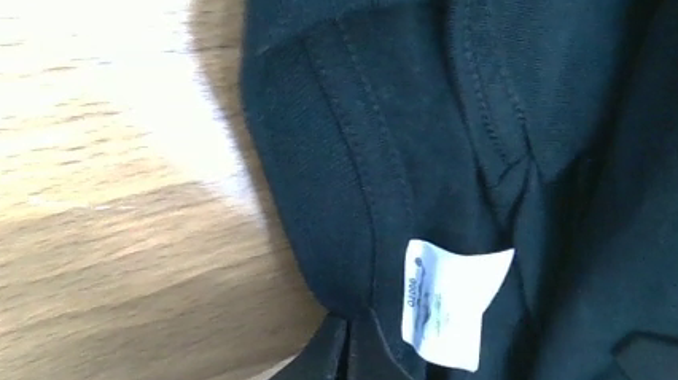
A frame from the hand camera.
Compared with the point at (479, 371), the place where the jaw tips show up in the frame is higher.
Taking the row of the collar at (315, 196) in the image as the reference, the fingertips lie below it.
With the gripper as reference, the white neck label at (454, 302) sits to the right.
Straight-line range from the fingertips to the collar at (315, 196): 1.4 inches.
